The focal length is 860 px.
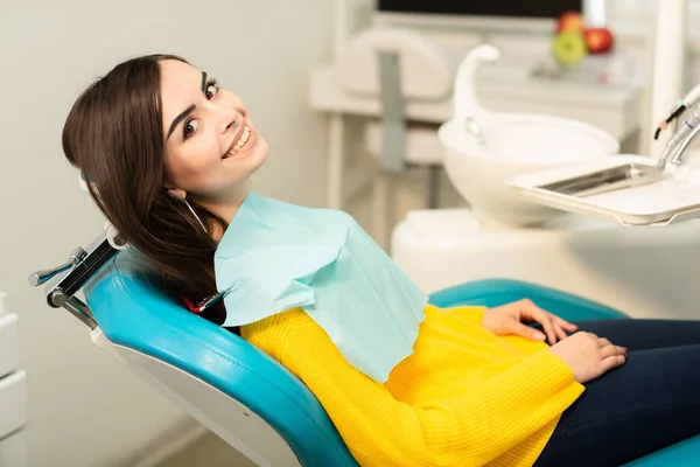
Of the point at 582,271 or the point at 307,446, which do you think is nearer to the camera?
the point at 307,446

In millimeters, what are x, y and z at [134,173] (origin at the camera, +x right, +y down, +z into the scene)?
(-266, -74, 1066)

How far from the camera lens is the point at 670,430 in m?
1.22

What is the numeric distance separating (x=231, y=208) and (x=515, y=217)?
0.72 meters

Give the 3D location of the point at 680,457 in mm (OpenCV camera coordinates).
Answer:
(458, 309, 1196)

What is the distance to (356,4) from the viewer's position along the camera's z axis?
116 inches

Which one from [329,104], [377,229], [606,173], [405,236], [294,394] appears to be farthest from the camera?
[377,229]

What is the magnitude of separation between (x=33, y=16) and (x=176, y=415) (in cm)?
106

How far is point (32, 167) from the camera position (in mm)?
1755

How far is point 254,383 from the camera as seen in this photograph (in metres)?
1.00

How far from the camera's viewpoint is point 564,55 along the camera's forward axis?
8.59 ft

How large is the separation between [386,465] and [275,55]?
1.77m

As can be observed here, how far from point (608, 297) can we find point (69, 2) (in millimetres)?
1274

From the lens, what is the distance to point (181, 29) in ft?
7.13

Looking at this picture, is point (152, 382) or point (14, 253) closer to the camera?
point (152, 382)

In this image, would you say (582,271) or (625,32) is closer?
(582,271)

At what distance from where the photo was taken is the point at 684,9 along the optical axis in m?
1.83

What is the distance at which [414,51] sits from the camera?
2.39m

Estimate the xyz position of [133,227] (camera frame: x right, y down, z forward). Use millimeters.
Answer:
(-266, -8, 1062)

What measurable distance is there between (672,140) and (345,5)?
1619 millimetres

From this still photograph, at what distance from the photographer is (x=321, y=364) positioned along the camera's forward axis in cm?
104

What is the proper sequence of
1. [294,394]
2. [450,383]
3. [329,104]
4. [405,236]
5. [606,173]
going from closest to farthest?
[294,394] < [450,383] < [606,173] < [405,236] < [329,104]

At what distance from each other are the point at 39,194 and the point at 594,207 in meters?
1.13
